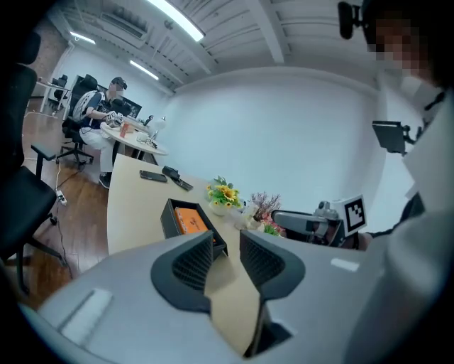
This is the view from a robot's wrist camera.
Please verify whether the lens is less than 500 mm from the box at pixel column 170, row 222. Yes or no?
Yes.
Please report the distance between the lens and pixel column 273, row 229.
512 mm.
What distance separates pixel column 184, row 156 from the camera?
2000 mm.
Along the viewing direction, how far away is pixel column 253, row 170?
1190 mm.
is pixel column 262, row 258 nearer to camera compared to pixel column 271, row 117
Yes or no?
Yes.
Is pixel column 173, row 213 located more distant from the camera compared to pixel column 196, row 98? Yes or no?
No.
